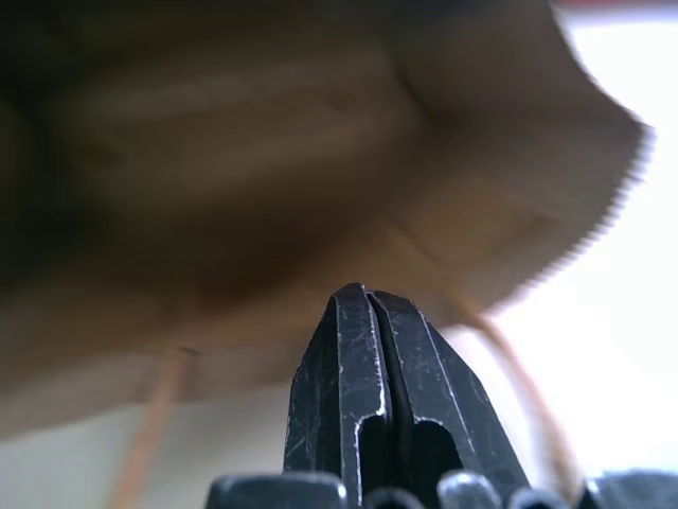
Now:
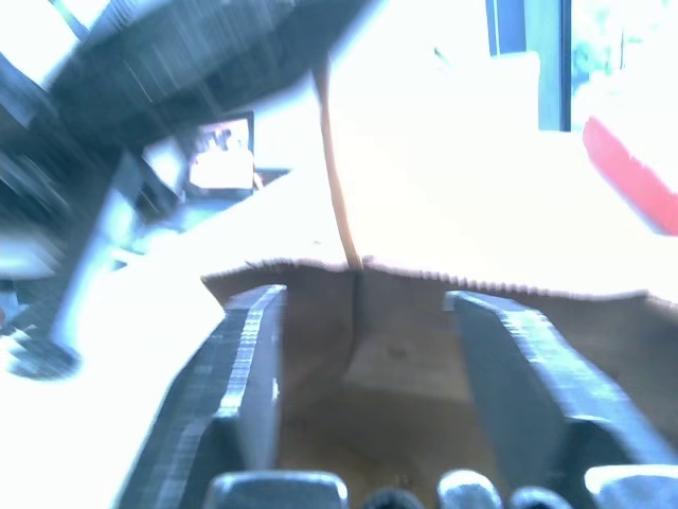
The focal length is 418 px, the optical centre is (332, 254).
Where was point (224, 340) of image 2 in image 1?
on the gripper
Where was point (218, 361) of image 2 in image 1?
on the gripper
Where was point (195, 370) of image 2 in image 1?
on the gripper
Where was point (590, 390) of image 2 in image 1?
on the gripper
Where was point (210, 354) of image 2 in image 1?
on the gripper
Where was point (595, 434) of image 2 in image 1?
on the gripper
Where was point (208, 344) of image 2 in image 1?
on the gripper
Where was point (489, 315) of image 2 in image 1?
on the gripper
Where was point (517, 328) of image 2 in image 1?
on the gripper
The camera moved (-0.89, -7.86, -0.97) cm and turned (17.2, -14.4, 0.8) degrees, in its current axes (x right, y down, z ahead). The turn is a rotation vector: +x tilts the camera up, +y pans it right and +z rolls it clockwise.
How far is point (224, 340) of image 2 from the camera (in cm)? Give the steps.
Match in image 1: it moves with the camera, so can't triangulate
Estimated depth ≈ 7.1 cm
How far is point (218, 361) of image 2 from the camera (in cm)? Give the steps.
Match in image 1: it moves with the camera, so can't triangulate
Estimated depth ≈ 6.6 cm
